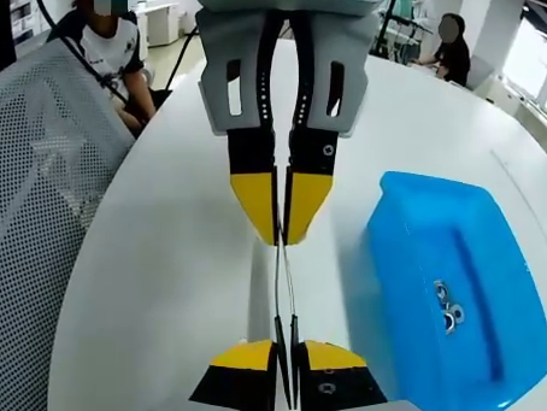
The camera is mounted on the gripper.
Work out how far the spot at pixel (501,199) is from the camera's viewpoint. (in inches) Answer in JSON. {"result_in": 10.0}
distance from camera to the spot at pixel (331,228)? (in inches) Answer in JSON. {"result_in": 7.5}
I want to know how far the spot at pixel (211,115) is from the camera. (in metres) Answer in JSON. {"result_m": 0.113}
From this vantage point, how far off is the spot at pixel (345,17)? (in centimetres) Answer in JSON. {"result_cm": 8.9}
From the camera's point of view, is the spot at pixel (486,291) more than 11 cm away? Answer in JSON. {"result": true}
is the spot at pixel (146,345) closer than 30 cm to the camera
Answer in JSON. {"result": true}
